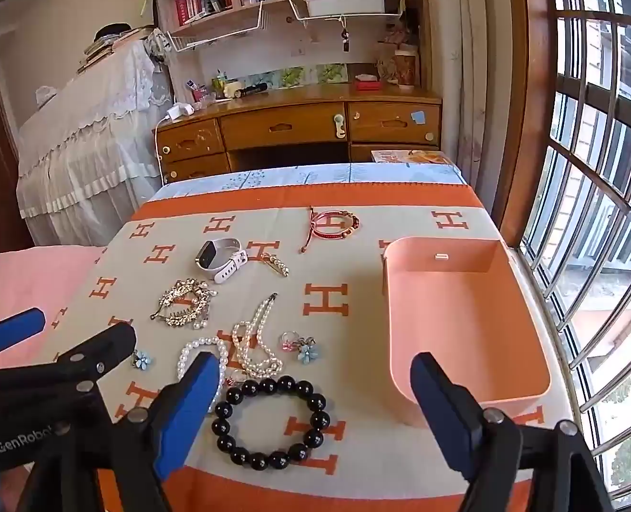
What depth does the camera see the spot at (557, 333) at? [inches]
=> 21.4 inches
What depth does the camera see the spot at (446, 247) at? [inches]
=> 11.2 inches
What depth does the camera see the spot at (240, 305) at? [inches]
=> 12.1 inches
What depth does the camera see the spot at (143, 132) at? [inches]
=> 44.2 inches
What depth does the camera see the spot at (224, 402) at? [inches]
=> 8.2 inches
